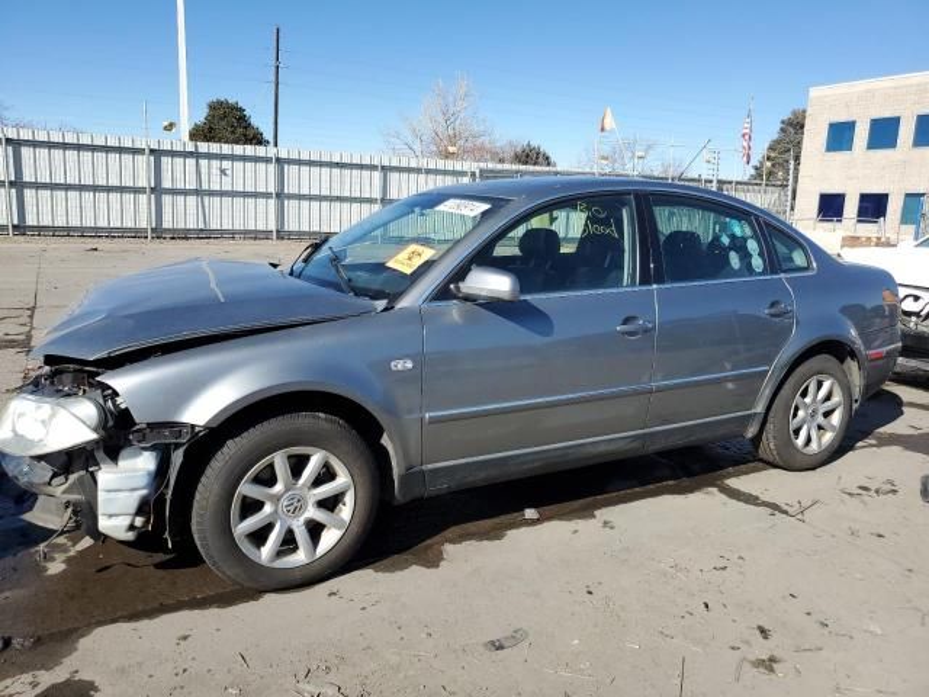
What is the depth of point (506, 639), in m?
2.908
